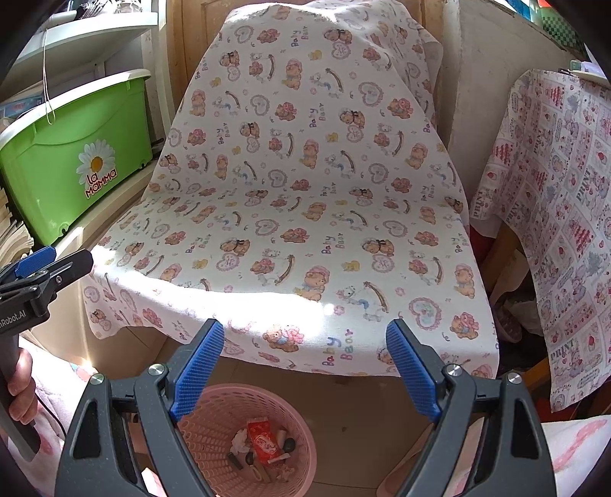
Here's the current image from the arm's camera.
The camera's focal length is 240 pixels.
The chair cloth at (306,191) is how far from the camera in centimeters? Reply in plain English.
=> The chair cloth at (306,191) appears at a camera distance of 36.2 cm.
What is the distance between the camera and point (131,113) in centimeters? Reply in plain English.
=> The photo places point (131,113) at a depth of 36.7 cm.
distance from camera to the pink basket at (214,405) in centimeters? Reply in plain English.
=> Relative to the camera, the pink basket at (214,405) sits at a depth of 34.7 cm.
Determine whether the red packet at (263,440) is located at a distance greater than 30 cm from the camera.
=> Yes.
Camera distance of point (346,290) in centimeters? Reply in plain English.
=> Point (346,290) lies at roughly 21.8 cm from the camera.
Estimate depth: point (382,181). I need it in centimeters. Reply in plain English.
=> The depth of point (382,181) is 35.4 cm.
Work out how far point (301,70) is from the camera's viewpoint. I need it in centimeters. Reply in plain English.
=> The photo places point (301,70) at a depth of 25.2 cm.
